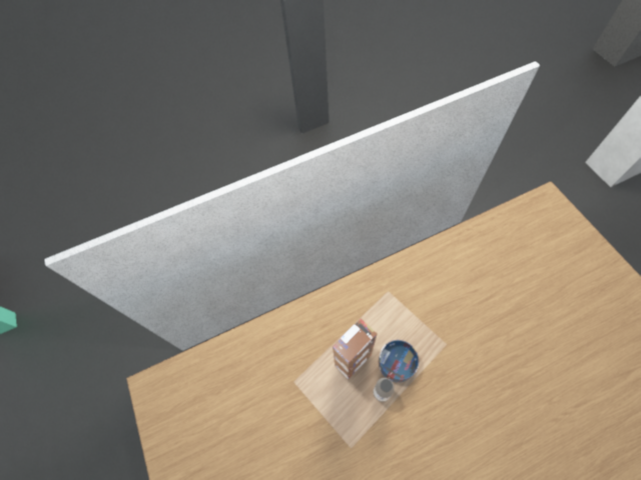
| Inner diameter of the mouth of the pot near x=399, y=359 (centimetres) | 10.4 |
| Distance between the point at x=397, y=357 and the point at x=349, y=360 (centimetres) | 28.5 |
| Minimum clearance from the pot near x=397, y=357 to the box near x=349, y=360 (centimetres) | 2.2 |
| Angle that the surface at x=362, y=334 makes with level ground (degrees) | 0 |
